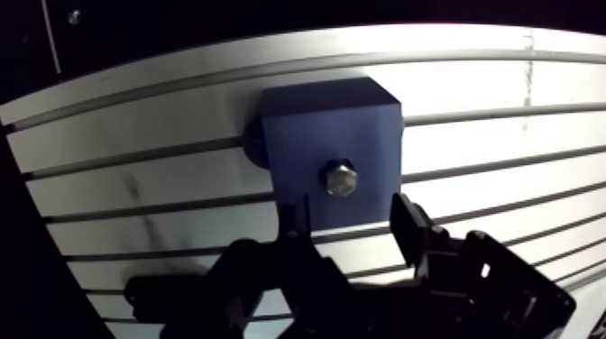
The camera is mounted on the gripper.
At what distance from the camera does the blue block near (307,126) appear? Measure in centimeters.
17.8 centimeters
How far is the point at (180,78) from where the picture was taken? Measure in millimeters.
237 millimeters
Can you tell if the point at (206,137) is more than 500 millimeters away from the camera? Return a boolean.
False
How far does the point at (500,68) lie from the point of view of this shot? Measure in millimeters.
231 millimeters
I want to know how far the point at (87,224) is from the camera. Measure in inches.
11.3 inches
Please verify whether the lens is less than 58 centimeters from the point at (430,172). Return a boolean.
True
